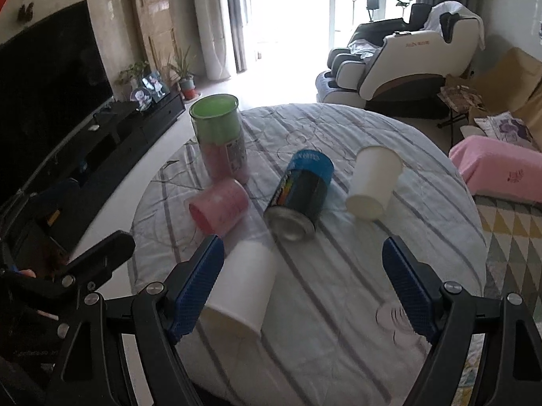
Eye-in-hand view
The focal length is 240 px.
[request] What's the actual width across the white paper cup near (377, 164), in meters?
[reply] about 0.057 meters
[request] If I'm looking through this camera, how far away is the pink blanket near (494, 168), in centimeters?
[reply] about 66.1 centimeters
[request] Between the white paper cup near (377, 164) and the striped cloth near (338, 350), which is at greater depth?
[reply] the white paper cup
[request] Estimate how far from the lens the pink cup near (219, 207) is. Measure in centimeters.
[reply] about 27.3 centimeters
